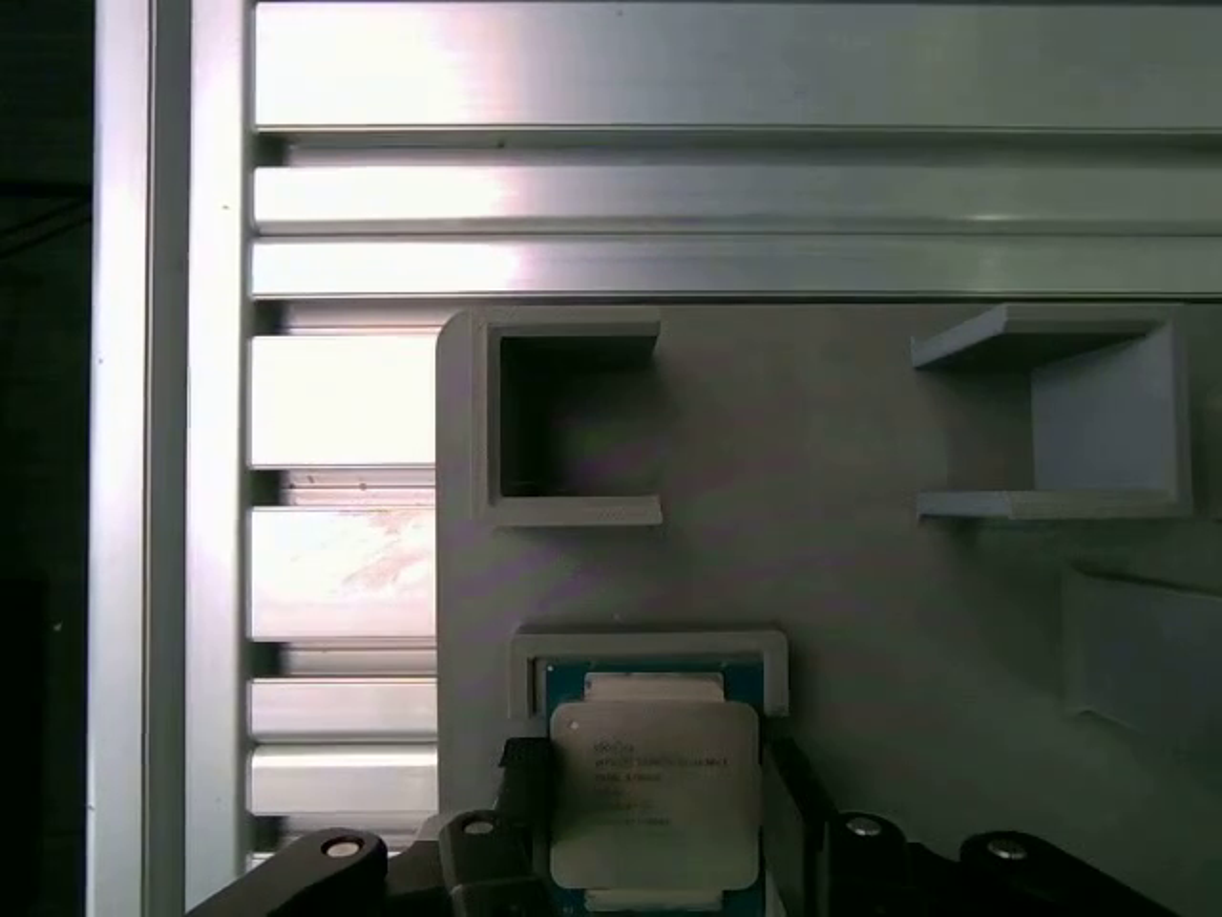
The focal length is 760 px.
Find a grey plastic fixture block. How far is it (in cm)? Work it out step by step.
Location: (1104, 363)
Edges: (1051, 304), (1051, 518)
Size in pixels = 518 - 304 = 214 px
Physical size ≈ 3.8 cm
Depth = focal length · physical size / size in pixels = 760 · 3.8 / 214 = 13.5 cm
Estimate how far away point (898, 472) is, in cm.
17.0
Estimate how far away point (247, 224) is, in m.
0.178
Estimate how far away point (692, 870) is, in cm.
15.2
